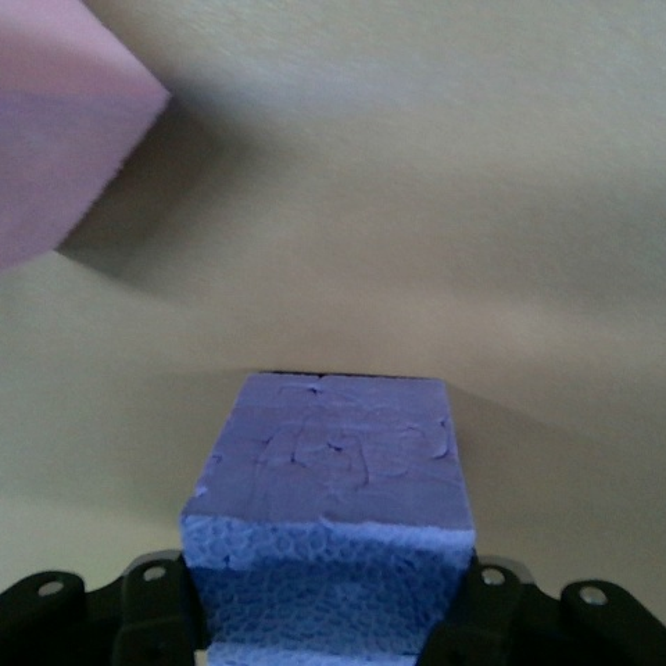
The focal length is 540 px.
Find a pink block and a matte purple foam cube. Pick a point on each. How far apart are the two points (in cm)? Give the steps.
Pink block: at (39, 103), depth ≈ 9.3 cm
Matte purple foam cube: at (326, 521), depth ≈ 11.0 cm
Offset in the image plane ≈ 9.3 cm
Depth offset = 11.0 - 9.3 = 1.7 cm
Total distance = √(offset in the image plane² + depth offset²) = √(9.3² + 1.7²) = 9.5 cm
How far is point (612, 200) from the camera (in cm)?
13.3
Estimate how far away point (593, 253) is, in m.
0.14
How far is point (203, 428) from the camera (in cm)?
17.8
